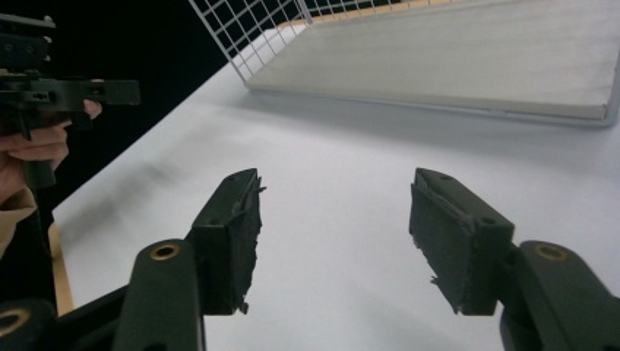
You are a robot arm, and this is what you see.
Estimate the distance from the camera to the surface at (528, 28).
(A) 712 mm
(B) 250 mm
(C) 148 mm
(D) 422 mm
B
Estimate the distance from the camera to the surface at (432, 227).
(A) 305 mm
(B) 84 mm
(C) 160 mm
(D) 44 mm
B
Estimate the distance from the camera to the surface at (347, 123).
(A) 303 mm
(B) 618 mm
A
Estimate the distance from the camera to the surface at (530, 177).
(A) 183 mm
(B) 94 mm
A
Estimate the distance from the camera to the surface at (385, 249).
(A) 876 mm
(B) 413 mm
(C) 194 mm
(D) 1860 mm
C
Estimate the distance from the camera to the surface at (278, 240).
(A) 53 mm
(B) 113 mm
(C) 241 mm
C
Let me know the depth of the surface at (199, 106).
(A) 515 mm
(B) 235 mm
A
